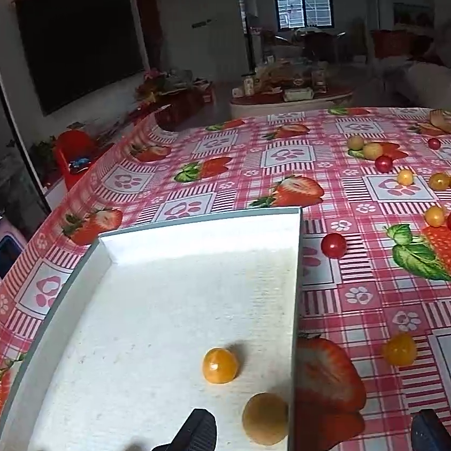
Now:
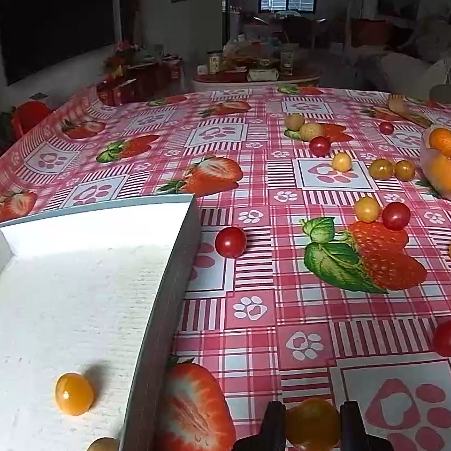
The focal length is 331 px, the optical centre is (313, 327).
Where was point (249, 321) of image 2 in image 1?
[360, 305]
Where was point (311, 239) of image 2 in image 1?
[395, 242]
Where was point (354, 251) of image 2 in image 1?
[430, 250]
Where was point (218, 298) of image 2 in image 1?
[331, 289]
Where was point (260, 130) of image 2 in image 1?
[325, 150]
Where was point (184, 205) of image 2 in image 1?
[295, 215]
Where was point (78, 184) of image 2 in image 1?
[164, 201]
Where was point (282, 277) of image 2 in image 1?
[379, 272]
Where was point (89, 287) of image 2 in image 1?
[210, 284]
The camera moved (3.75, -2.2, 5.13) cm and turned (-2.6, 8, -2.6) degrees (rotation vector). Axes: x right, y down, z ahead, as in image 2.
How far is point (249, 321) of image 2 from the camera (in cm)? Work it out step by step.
Same point in image 1: (360, 305)
Lens distortion: small
Corrected for the turn = (360, 305) rotated by (2.6, -8, 2.6) degrees = (315, 291)
Disparity in x = 315 − 249 = 66 px
Pixels from centre = 315 − 313 = 2 px
Depth = (focal length × move right − pixels from centre × move ahead) / disparity = (331 × 3.75 − 2 × 5.13) / 66 = (1241.25 − 10.26) / 66 = 1230.99 / 66 = 18.7 cm
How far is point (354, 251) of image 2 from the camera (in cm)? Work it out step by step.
Same point in image 1: (430, 250)
Lens distortion: too large to triangulate
Estimated depth ≈ 22.6 cm
